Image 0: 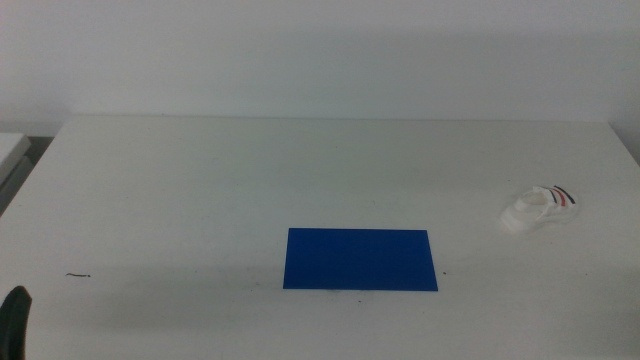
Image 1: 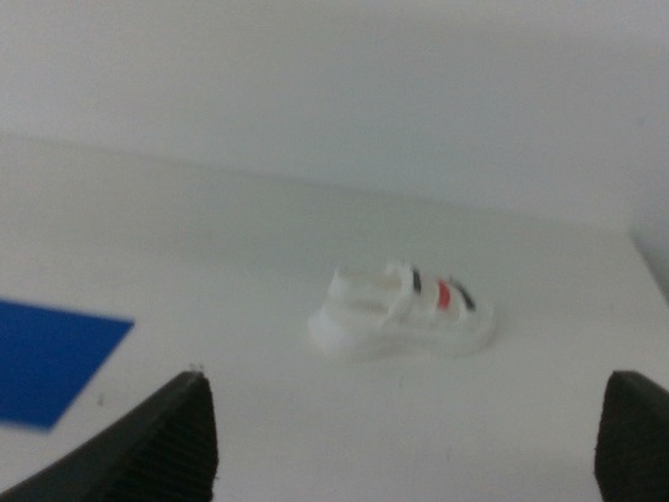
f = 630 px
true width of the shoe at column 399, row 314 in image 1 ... 60 millimeters.
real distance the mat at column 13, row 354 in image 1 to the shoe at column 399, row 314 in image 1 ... 232 millimeters.
